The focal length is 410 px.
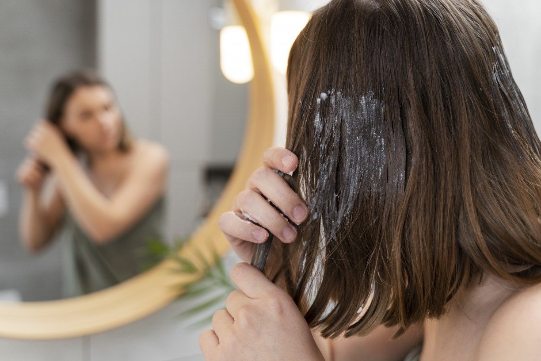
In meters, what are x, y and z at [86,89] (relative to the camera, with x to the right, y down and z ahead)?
(-0.33, -0.16, 0.73)

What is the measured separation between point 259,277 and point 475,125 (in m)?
0.25

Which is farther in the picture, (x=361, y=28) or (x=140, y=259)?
(x=140, y=259)

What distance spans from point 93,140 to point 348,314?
22.2 inches

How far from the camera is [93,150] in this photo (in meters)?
0.75

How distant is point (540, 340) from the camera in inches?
12.4

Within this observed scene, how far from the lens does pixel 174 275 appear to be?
2.81 ft

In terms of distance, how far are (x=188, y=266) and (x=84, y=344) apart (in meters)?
0.25

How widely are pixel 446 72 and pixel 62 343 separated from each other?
2.65ft

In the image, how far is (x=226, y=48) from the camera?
0.87 metres

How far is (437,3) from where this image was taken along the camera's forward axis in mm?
370

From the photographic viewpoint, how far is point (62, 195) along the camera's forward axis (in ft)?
2.41

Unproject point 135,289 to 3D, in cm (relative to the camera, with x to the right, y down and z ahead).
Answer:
(-27, 22, 82)

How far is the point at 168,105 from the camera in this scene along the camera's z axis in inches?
31.8

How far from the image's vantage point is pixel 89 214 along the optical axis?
762mm

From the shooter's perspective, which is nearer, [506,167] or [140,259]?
[506,167]

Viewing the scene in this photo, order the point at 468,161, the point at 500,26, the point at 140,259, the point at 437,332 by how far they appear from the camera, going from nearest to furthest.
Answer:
the point at 468,161 → the point at 437,332 → the point at 140,259 → the point at 500,26

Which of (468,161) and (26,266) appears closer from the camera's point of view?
(468,161)

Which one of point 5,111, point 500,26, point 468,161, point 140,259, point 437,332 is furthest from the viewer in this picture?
point 500,26

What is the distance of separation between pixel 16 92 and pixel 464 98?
68cm

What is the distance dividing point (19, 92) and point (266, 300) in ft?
1.87

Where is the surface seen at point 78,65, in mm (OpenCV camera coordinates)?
(-334, -199, 711)

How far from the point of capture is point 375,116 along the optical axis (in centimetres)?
37
